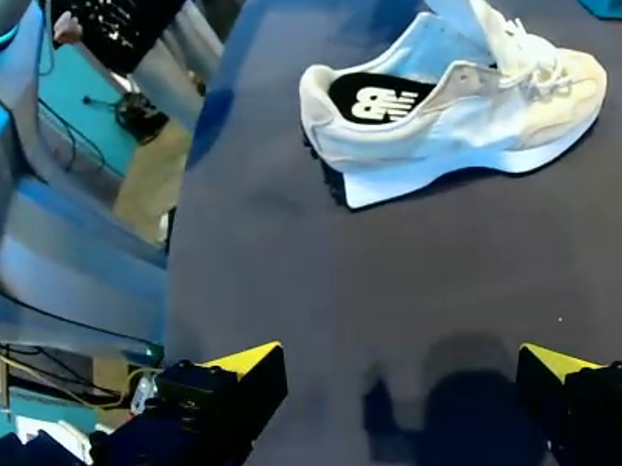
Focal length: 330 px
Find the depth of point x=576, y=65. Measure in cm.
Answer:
Looks like 18.3 cm.
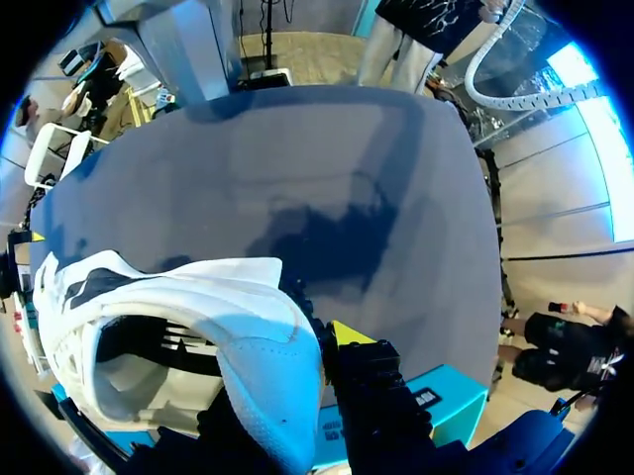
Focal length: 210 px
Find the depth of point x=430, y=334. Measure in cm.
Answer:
Looks like 34.2 cm.
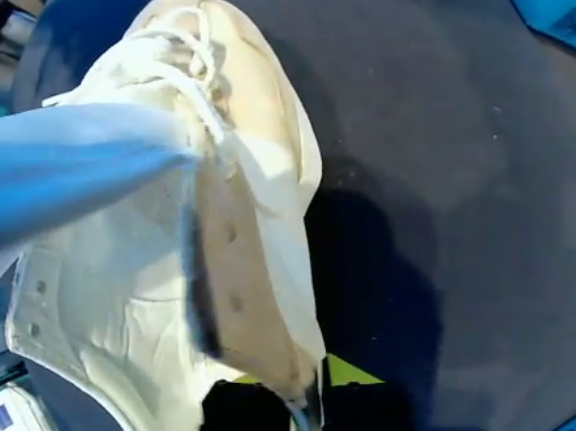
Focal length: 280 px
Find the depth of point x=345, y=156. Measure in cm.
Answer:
Looks like 15.3 cm.
